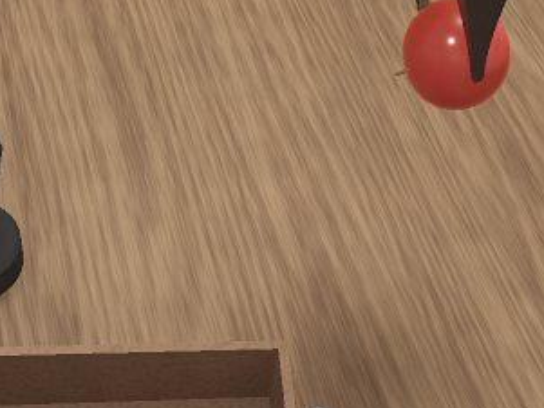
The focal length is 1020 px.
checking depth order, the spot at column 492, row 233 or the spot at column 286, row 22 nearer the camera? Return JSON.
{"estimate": "spot at column 492, row 233"}
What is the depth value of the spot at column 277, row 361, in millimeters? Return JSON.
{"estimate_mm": 780}
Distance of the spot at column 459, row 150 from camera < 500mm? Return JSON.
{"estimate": false}
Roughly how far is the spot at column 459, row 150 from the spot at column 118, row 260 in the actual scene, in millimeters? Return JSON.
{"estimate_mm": 371}
